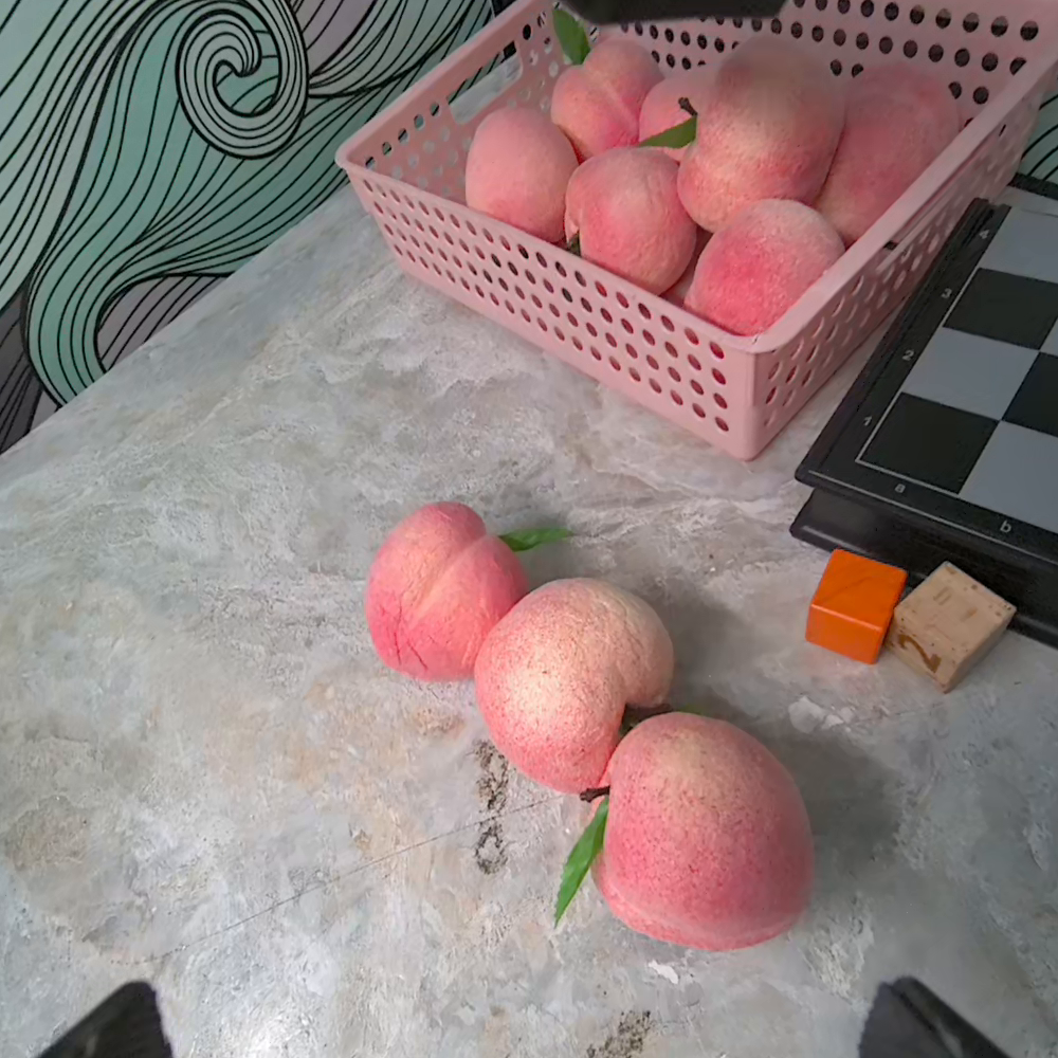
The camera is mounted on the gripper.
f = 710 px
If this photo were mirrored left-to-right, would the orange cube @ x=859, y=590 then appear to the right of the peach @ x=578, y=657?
No
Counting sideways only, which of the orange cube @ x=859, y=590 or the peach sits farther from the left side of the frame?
The orange cube
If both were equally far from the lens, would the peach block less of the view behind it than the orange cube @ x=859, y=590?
No
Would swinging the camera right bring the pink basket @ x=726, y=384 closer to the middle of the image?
Yes
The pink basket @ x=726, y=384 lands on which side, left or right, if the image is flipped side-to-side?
Left
